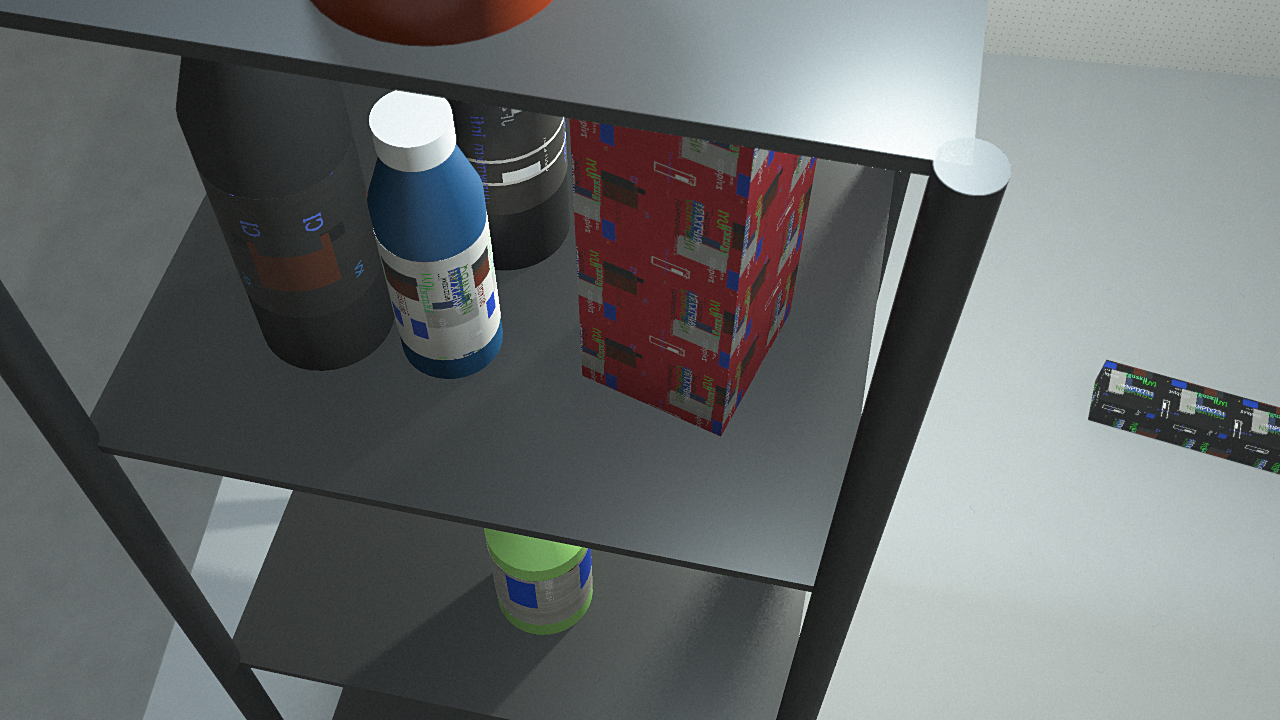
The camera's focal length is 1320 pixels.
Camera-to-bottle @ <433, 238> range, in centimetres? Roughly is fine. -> About 50 cm.
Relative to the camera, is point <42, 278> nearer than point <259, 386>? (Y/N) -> N.
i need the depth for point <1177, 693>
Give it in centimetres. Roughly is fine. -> About 103 cm.
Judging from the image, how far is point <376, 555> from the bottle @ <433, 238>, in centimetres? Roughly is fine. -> About 36 cm.
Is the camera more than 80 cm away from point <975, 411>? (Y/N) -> Y.
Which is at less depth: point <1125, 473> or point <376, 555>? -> Point <376, 555>.
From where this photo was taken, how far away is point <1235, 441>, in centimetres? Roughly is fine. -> About 112 cm.
